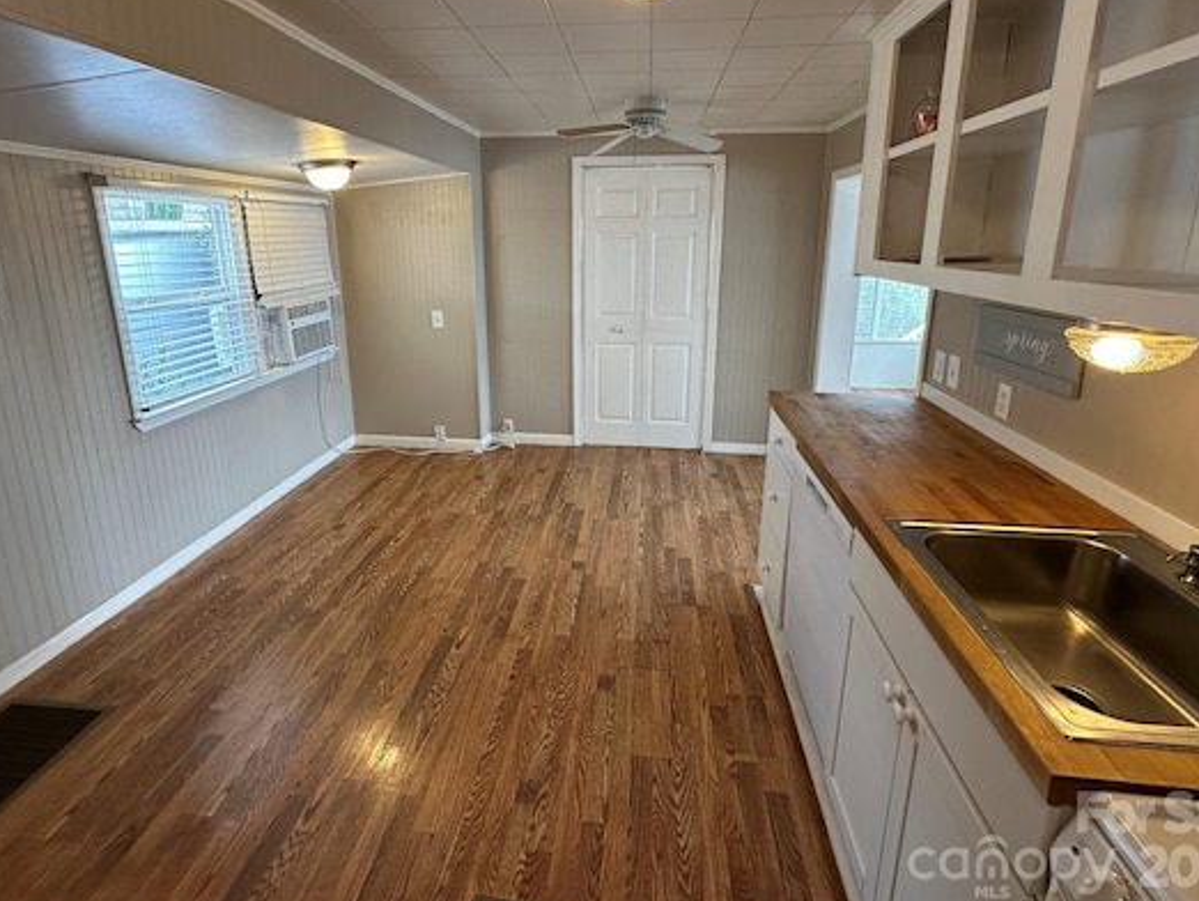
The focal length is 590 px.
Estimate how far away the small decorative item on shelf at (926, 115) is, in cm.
194.0
